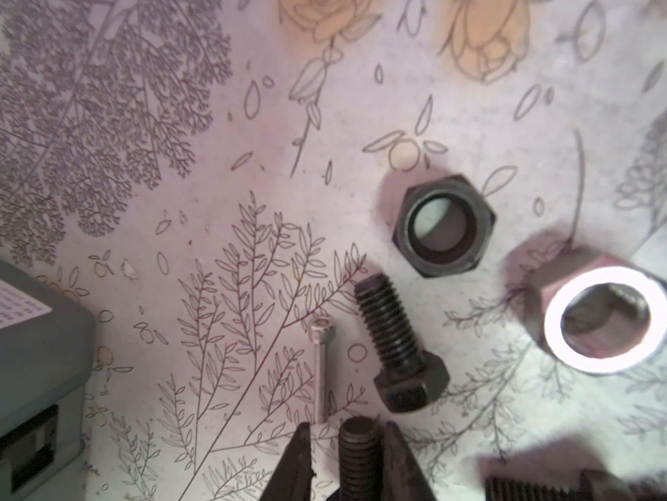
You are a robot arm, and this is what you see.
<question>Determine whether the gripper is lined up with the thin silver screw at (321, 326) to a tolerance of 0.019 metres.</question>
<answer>no</answer>
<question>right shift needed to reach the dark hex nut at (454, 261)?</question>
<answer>yes</answer>
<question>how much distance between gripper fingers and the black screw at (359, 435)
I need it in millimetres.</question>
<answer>12 millimetres</answer>
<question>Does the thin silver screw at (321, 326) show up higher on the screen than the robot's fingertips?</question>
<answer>yes</answer>
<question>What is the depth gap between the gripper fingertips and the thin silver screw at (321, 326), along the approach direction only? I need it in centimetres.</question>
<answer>0.5 centimetres</answer>
